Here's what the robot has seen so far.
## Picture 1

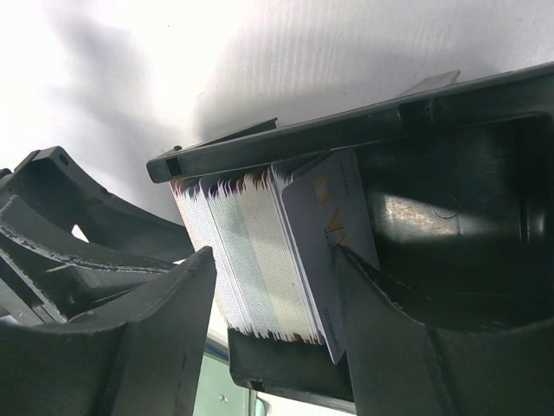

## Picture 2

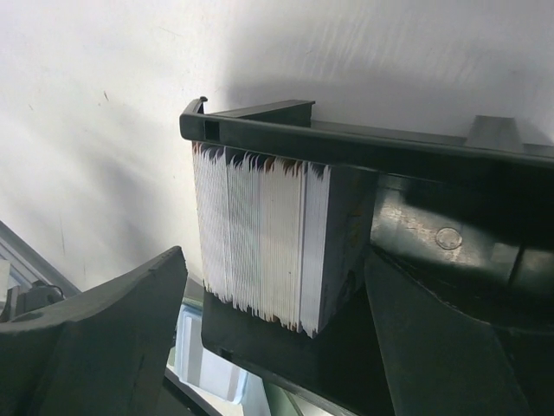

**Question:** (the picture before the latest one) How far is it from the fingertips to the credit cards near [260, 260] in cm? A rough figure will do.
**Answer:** 2

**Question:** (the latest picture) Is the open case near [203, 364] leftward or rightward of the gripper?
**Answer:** left

